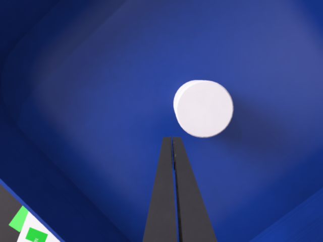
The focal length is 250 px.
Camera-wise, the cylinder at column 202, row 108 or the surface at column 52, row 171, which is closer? Of the cylinder at column 202, row 108 and the surface at column 52, row 171, nearest the camera position is the cylinder at column 202, row 108.
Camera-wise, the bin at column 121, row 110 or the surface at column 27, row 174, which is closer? Of the bin at column 121, row 110 and the surface at column 27, row 174, nearest the camera position is the surface at column 27, row 174.
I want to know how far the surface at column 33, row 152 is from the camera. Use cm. In camera coordinates, the surface at column 33, row 152 has a depth of 22.8 centimeters.
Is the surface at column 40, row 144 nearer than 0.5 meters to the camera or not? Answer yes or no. Yes.
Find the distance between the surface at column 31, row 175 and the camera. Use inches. The distance between the lens and the surface at column 31, row 175 is 8.0 inches.
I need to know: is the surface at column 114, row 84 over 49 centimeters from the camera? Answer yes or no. No.
